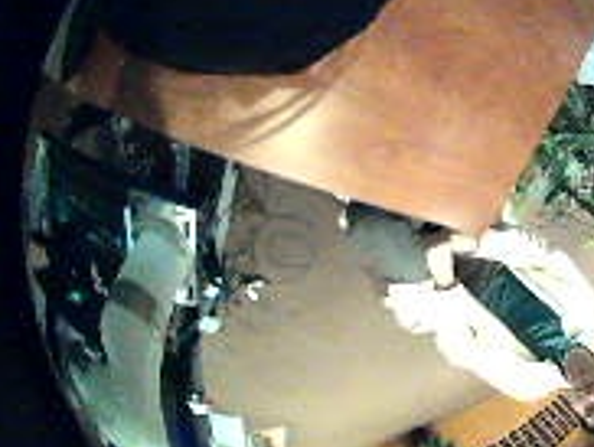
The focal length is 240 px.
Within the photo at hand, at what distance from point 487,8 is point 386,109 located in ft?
0.65

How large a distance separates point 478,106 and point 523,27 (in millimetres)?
148

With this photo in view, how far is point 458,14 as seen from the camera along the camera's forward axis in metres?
0.20

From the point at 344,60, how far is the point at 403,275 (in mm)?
529

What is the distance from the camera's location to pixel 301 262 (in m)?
1.37

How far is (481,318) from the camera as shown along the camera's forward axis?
55.9 centimetres

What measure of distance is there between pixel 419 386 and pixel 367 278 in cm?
189.0

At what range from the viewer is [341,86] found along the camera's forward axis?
0.26 metres

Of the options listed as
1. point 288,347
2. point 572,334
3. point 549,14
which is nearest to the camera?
point 549,14

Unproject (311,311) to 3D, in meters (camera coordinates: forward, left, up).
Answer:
(1.553, -0.056, -0.520)

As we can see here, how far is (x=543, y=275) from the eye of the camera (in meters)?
0.48

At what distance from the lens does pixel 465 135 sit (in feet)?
0.89

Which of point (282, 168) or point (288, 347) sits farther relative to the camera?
point (288, 347)

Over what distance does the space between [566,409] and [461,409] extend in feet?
7.24

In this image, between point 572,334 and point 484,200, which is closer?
point 484,200

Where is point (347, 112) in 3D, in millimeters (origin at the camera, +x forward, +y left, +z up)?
(277, -48, 127)

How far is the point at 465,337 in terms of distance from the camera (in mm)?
593

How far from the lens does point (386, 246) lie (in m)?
0.57

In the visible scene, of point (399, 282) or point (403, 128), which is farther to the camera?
point (399, 282)

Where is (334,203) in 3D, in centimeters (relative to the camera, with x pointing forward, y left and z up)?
(119.9, -17.1, 9.1)

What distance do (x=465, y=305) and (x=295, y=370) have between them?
5.339 ft

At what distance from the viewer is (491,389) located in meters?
2.94

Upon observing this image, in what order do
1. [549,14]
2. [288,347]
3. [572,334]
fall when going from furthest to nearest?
[288,347] → [572,334] → [549,14]
